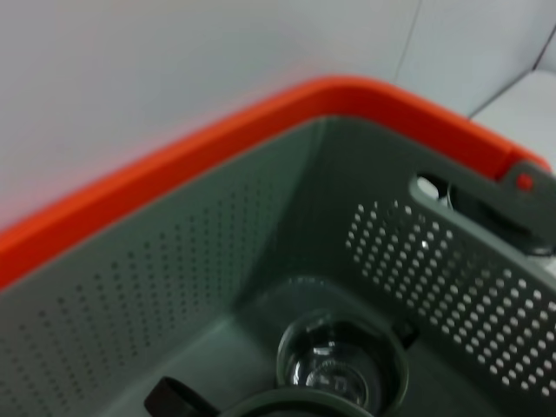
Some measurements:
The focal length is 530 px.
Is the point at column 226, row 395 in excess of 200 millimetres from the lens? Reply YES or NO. YES
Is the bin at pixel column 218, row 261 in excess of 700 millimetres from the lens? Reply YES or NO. NO
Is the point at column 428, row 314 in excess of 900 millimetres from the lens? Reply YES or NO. NO
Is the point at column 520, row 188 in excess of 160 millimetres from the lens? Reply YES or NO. YES
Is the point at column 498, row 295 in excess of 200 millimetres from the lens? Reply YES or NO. YES
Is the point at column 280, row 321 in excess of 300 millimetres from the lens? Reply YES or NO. YES
